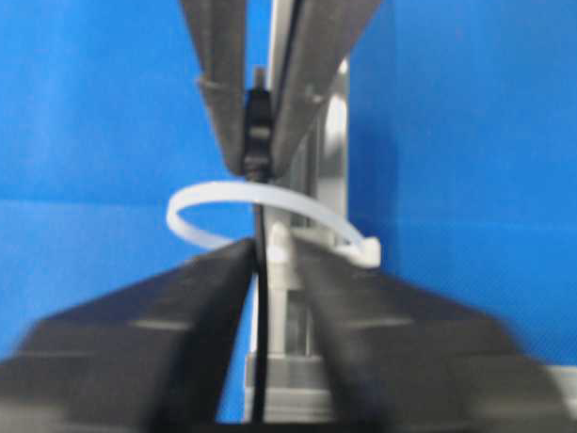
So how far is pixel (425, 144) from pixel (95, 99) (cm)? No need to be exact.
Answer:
~14 cm
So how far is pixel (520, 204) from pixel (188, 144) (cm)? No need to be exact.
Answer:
~14 cm
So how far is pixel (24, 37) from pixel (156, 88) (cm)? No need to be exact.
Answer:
~7 cm
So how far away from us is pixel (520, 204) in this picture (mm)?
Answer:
~243 mm
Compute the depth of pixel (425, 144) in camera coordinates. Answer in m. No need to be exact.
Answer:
~0.25 m
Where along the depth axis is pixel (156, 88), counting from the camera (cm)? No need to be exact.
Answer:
~27 cm
